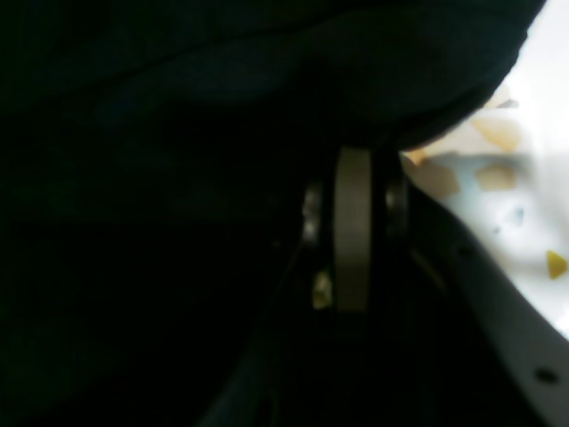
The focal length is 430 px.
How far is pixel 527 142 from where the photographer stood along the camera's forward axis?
9.5 cm

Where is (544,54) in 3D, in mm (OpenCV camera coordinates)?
(58, -36, 88)

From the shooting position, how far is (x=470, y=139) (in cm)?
9.6

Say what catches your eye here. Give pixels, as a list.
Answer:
- t-shirt (134, 132)

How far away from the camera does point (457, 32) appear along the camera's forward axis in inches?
3.55

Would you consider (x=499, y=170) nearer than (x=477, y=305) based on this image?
No

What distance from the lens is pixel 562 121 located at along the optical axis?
9.1cm

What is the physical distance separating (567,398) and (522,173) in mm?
65

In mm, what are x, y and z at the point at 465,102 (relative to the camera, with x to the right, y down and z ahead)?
(41, -25, 93)

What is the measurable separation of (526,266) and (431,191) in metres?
0.033

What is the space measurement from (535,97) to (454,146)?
0.021 metres

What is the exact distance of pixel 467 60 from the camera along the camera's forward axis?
90 millimetres

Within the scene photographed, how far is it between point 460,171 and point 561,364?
55mm

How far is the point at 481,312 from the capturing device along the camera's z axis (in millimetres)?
63

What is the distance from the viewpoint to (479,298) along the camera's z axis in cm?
6.6

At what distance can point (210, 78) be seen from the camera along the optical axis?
4.64 inches
